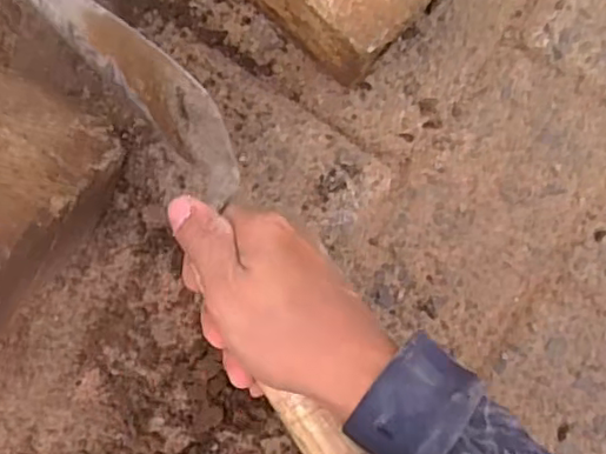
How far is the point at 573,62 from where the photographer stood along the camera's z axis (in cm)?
44.6

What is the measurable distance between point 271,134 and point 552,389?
24.3 centimetres

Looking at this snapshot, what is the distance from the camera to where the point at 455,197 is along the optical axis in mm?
454

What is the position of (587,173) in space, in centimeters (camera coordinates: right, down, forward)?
(18.0, -3.4, 45.4)

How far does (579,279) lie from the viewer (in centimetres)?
46.0

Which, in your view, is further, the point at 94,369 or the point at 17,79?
the point at 94,369

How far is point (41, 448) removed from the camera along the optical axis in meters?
0.459

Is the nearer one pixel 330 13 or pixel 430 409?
pixel 430 409

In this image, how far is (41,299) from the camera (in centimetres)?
45.1

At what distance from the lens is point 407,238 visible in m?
0.454

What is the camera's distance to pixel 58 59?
433 millimetres

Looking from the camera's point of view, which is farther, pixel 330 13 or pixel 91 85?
pixel 91 85

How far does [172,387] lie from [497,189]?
0.800ft

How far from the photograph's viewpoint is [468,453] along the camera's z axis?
27.8 cm

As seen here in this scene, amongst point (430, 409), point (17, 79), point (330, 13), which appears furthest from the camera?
point (17, 79)

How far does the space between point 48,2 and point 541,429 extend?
39.1 centimetres

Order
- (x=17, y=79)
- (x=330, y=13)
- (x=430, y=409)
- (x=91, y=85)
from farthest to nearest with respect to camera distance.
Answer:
(x=91, y=85) > (x=17, y=79) > (x=330, y=13) > (x=430, y=409)

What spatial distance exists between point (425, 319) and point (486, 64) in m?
0.166

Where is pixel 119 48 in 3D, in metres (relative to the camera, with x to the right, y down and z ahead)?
(-0.091, -0.088, 0.348)

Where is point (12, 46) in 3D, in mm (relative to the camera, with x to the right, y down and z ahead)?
(-181, -112, 434)

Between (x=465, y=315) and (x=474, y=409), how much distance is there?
0.580ft

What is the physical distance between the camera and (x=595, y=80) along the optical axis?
0.448 metres

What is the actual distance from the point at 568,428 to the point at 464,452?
8.65 inches
